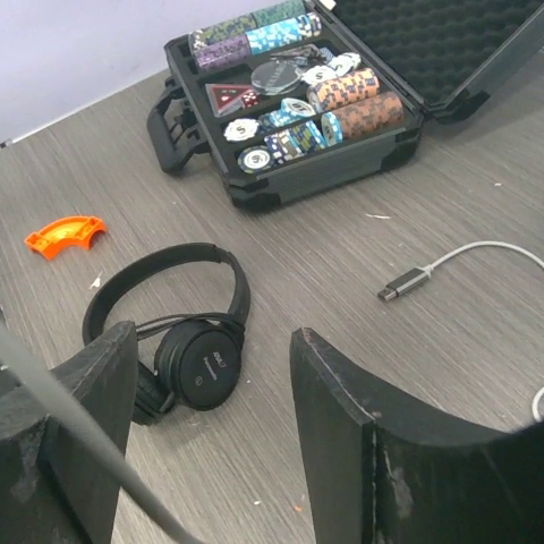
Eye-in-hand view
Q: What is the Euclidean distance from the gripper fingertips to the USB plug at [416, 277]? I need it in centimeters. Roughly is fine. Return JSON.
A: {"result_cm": 33}
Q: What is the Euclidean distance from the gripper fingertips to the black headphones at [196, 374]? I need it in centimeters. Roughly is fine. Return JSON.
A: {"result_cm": 23}
